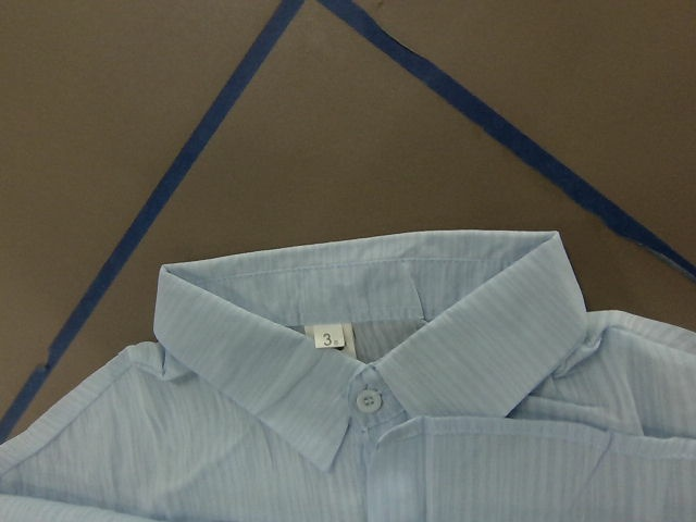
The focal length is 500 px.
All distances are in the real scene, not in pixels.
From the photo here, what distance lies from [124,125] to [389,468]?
0.754ft

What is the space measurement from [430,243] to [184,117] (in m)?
0.147

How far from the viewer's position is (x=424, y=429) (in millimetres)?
240

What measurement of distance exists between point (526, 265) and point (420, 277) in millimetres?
49

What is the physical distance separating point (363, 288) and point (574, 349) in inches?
3.98

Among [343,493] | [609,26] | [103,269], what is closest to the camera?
[609,26]

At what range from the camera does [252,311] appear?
26.3cm

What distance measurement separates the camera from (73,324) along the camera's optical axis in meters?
0.292

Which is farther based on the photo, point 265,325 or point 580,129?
point 265,325

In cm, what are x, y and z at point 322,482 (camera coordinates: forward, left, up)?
(26.1, 1.4, -11.6)

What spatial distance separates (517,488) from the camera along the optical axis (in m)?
0.237

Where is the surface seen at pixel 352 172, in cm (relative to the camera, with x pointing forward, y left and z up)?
(25.1, -0.2, 4.4)

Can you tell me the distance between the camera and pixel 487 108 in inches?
9.23

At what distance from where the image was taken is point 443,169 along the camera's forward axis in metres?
0.241

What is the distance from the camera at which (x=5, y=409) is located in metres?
0.305

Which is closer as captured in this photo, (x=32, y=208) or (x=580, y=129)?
(x=580, y=129)

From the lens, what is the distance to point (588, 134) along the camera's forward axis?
226mm

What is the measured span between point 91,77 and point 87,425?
19.8cm

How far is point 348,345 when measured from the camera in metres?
0.255

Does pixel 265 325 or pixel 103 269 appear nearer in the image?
pixel 265 325

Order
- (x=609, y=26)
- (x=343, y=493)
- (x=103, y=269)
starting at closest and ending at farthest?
1. (x=609, y=26)
2. (x=343, y=493)
3. (x=103, y=269)

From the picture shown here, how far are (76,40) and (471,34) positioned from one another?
0.216 m

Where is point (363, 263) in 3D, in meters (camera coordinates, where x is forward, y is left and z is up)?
(0.248, -0.007, -0.002)
